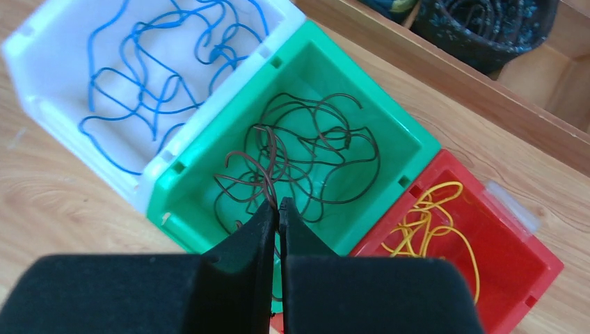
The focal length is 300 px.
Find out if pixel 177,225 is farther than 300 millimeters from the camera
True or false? False
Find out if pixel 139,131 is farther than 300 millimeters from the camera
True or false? False
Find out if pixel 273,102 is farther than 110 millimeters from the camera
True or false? True
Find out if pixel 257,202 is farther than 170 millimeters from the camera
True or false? True
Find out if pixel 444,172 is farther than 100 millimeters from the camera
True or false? True
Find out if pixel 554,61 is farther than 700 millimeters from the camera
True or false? False
